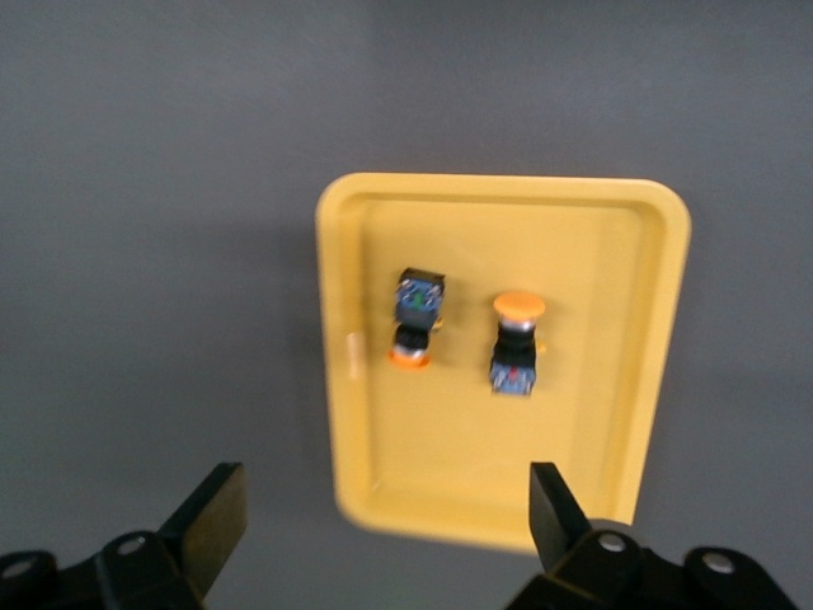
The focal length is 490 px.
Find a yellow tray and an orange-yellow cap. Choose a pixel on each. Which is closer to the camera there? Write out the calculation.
Yellow tray: at (433, 450), depth: about 46.8 cm
Orange-yellow cap: at (515, 305), depth: about 37.8 cm
Depths: 37.8 < 46.8
Closer to the camera: orange-yellow cap
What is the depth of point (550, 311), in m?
0.400
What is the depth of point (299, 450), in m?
0.500
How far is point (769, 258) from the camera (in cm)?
35.6
